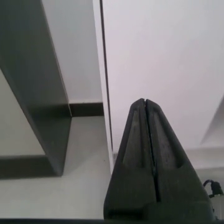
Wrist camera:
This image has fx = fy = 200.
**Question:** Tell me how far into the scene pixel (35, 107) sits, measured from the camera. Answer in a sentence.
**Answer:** Pixel (35, 107) lies at roughly 55.2 centimetres from the camera.

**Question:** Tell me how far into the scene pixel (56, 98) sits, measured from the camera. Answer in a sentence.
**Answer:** Pixel (56, 98) lies at roughly 71.6 centimetres from the camera.

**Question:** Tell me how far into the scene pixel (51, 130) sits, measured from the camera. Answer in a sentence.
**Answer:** Pixel (51, 130) lies at roughly 66.7 centimetres from the camera.

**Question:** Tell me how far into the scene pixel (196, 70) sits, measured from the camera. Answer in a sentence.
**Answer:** Pixel (196, 70) lies at roughly 42.2 centimetres from the camera.

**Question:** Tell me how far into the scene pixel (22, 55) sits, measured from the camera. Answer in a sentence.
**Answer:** Pixel (22, 55) lies at roughly 49.1 centimetres from the camera.

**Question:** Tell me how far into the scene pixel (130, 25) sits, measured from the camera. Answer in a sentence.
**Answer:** Pixel (130, 25) lies at roughly 35.0 centimetres from the camera.

